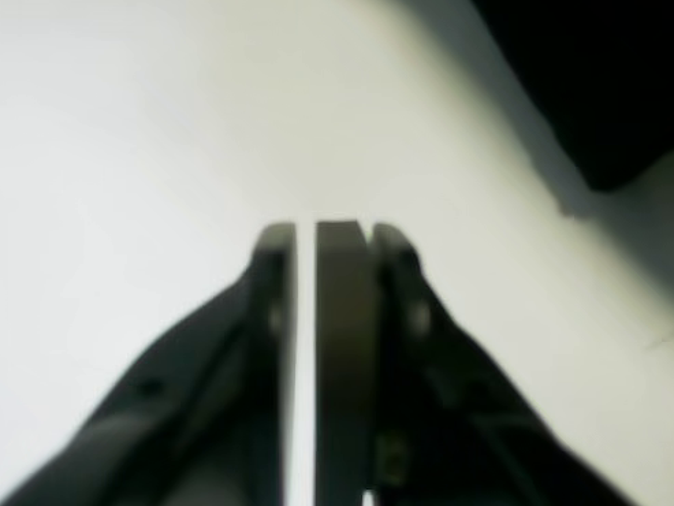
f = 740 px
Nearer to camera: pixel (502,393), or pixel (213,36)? Pixel (502,393).
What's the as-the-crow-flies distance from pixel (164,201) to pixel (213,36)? 4.2 cm.
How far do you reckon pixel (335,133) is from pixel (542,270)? 5.5 cm.
